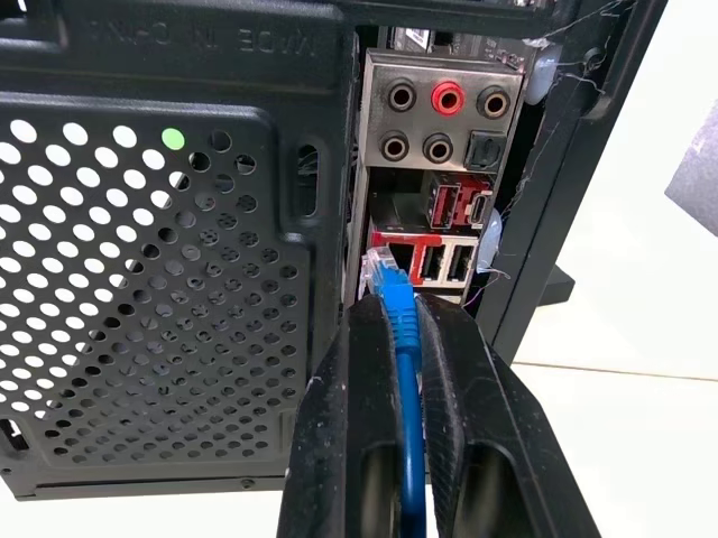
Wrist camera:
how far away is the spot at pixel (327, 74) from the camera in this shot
The camera is 4.1 inches from the spot at pixel (327, 74).
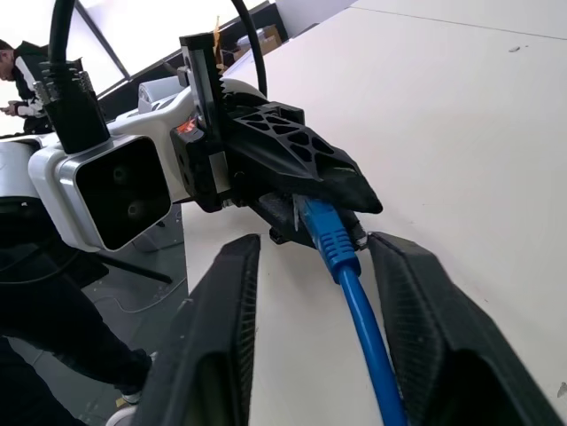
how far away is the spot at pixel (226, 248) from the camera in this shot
The camera is 3.4 inches from the spot at pixel (226, 248).
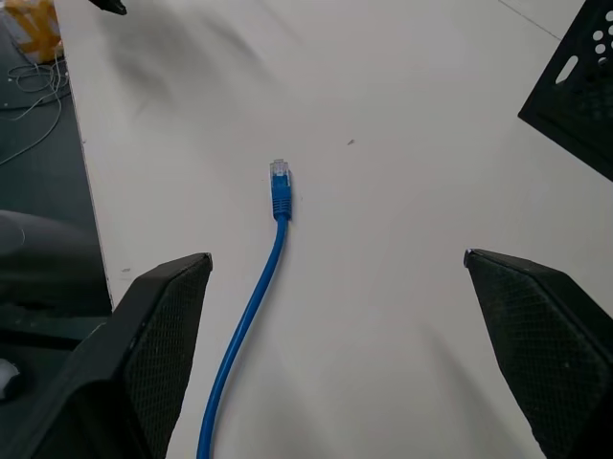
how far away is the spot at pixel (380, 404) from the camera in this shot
The camera is 6.3 inches from the spot at pixel (380, 404).
